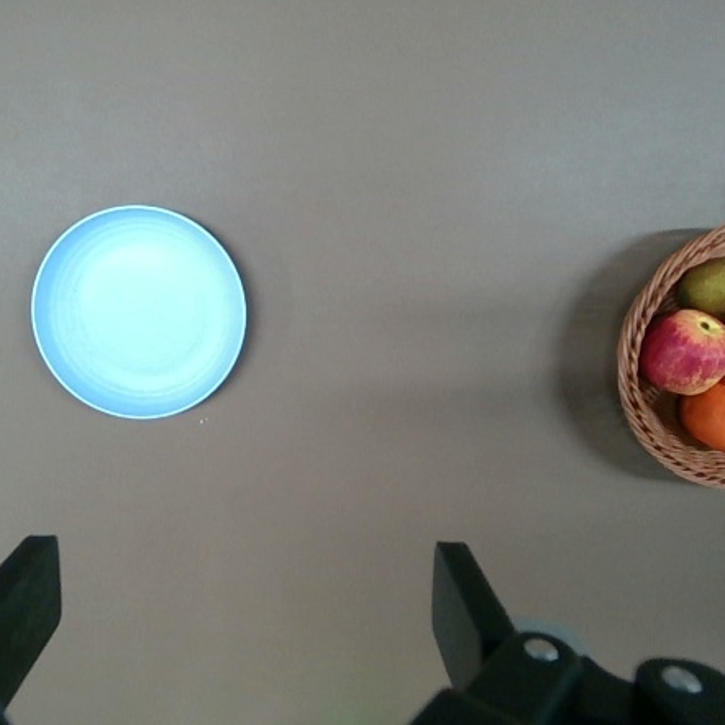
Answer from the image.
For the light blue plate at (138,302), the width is 7.7 inches.
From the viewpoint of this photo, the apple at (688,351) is 21.2 inches away.
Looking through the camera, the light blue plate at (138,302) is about 23.7 inches away.
